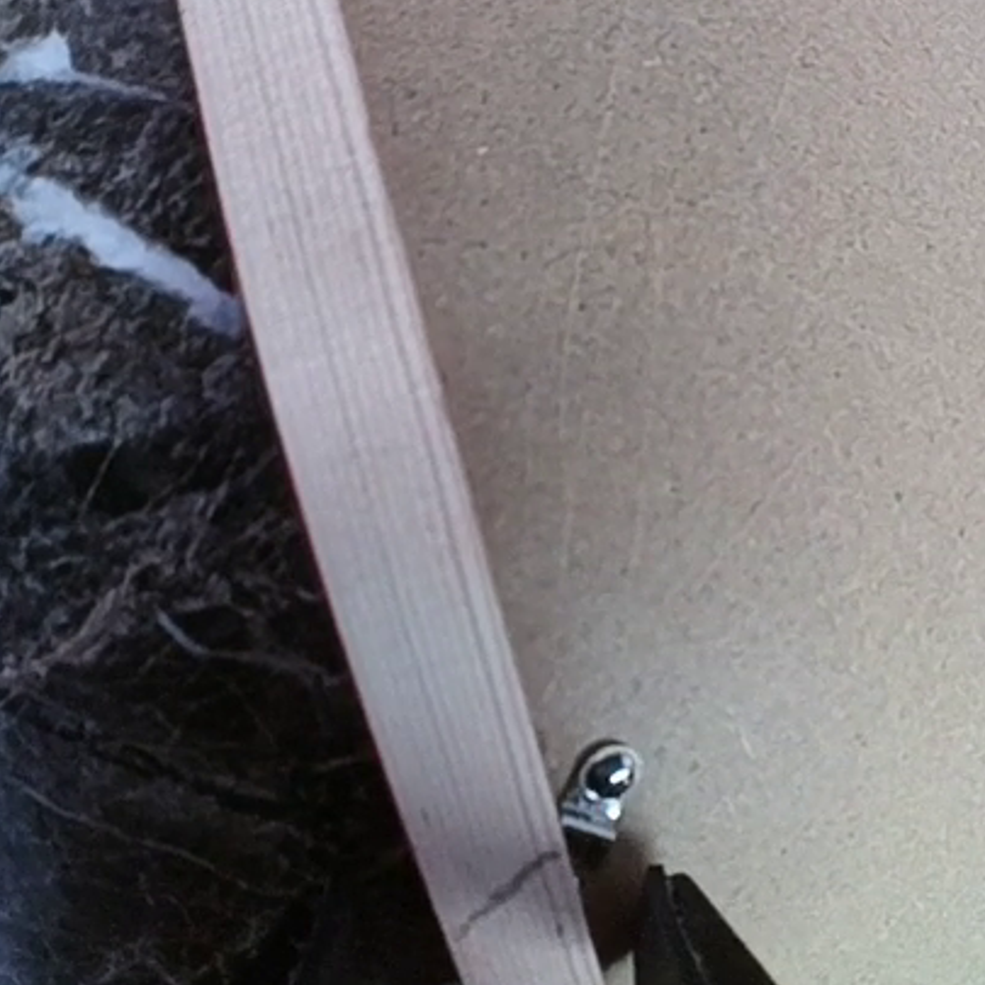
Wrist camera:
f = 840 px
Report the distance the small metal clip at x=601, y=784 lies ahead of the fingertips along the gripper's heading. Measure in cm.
1.2 cm
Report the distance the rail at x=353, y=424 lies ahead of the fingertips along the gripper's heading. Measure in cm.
1.0 cm
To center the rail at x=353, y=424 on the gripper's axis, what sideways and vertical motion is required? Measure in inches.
Left by 0.6 in, up by 2.3 in
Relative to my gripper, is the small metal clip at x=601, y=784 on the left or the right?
Right
